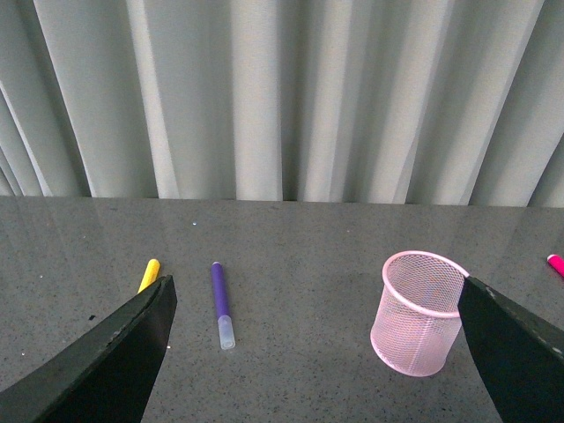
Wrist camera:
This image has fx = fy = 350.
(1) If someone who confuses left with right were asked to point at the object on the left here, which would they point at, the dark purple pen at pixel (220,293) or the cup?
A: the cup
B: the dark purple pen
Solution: A
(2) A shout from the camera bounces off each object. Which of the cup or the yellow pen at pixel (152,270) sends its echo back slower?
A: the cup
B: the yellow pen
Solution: B
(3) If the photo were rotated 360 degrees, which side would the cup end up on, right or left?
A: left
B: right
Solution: B
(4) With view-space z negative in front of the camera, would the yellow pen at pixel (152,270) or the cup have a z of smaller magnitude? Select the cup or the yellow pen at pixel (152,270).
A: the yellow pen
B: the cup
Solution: B
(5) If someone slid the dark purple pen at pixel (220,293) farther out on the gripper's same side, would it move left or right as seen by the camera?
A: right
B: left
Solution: B
